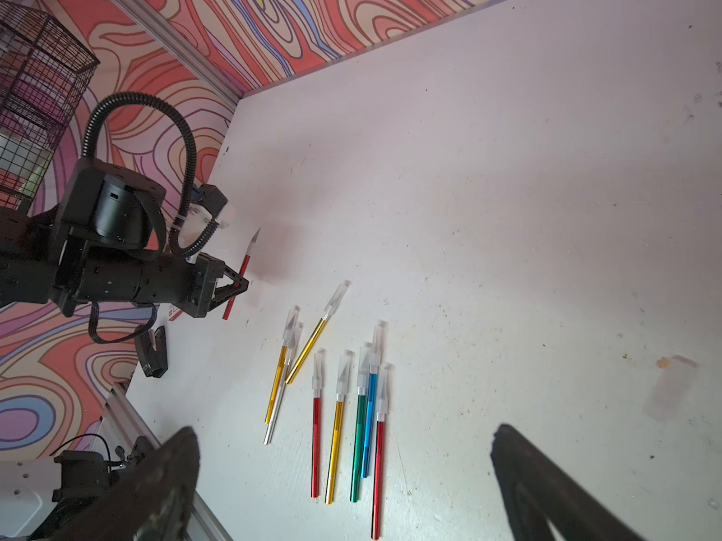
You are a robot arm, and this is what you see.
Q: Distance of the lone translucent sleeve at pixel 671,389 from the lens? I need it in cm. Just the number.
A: 21.8
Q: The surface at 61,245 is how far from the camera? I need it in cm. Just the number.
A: 25.6
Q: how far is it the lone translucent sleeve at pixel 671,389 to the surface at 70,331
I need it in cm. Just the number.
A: 89.7
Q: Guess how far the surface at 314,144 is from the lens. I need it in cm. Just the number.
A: 53.2
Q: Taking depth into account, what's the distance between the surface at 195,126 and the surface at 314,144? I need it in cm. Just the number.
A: 41.3
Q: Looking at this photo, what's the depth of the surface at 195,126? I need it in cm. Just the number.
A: 74.0
